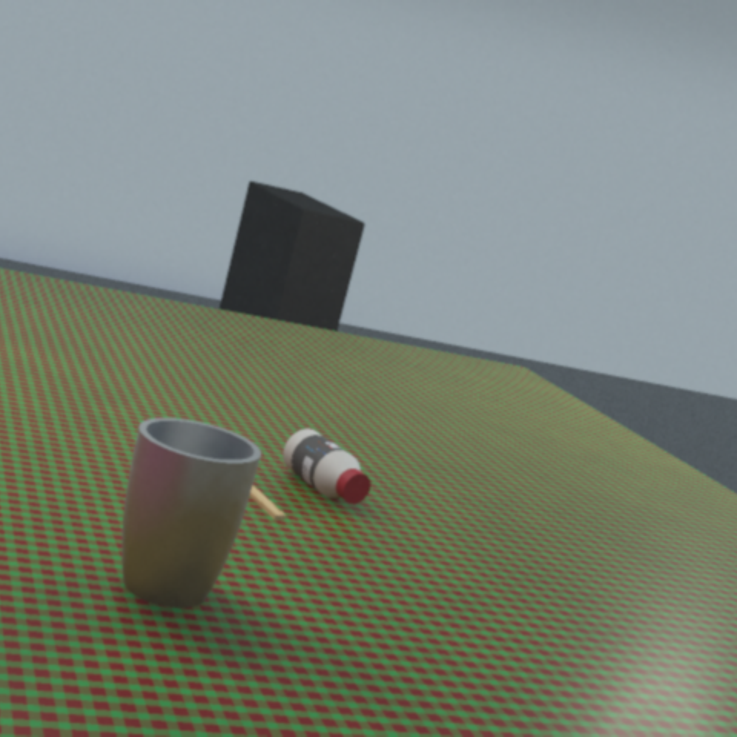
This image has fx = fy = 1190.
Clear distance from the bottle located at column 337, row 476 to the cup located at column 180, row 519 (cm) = 25
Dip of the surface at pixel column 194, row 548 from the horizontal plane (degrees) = 83
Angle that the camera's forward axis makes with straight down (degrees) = 79
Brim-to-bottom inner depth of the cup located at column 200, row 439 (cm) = 11
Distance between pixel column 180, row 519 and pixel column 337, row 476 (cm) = 33
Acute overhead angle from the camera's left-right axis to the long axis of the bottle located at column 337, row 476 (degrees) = 55
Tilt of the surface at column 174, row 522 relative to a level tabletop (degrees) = 86
